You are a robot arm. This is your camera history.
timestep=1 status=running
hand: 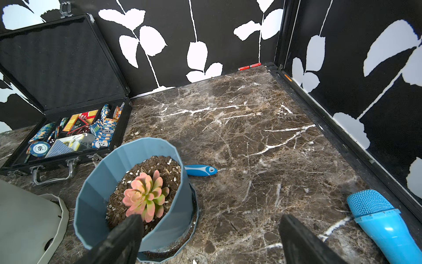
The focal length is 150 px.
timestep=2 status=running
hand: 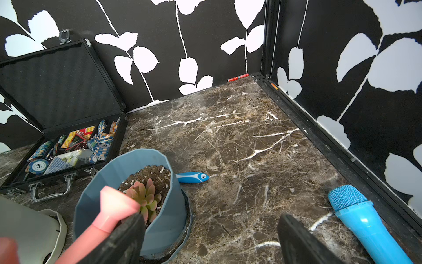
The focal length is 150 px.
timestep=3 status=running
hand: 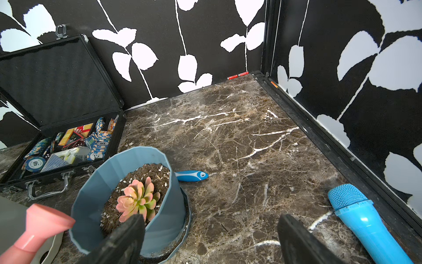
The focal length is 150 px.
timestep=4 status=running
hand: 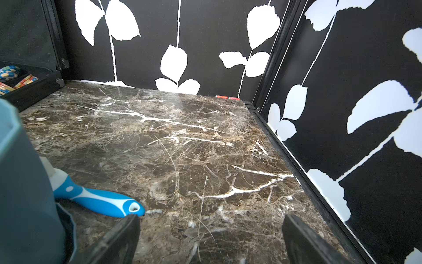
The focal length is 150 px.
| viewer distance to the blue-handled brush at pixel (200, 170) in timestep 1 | 30.9 cm |
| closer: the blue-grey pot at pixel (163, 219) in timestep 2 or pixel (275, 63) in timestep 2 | the blue-grey pot at pixel (163, 219) in timestep 2 |
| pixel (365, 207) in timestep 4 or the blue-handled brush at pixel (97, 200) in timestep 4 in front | the blue-handled brush at pixel (97, 200) in timestep 4 |
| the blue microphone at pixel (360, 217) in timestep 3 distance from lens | 20.5 cm |
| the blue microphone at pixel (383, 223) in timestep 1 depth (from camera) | 19.0 cm |
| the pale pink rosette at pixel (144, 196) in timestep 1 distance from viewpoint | 19.7 cm |
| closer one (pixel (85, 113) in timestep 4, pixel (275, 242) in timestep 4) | pixel (275, 242) in timestep 4 |
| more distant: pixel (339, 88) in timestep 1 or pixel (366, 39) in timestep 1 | pixel (339, 88) in timestep 1 |
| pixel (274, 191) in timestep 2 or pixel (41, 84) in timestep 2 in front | pixel (274, 191) in timestep 2 |
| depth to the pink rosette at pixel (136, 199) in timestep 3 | 21.1 cm |
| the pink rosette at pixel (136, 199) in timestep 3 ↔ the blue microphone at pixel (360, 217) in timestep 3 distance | 31.5 cm |
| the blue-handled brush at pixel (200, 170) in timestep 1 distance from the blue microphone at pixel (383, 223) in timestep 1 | 27.4 cm |
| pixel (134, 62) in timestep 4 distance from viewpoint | 41.6 cm |
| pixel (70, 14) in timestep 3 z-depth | 38.1 cm |
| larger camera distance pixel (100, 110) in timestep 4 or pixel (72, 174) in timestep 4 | pixel (100, 110) in timestep 4 |
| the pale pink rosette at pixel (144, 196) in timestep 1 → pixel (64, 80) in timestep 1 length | 48.8 cm |
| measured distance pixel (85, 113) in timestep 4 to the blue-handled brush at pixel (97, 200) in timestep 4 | 20.7 cm |
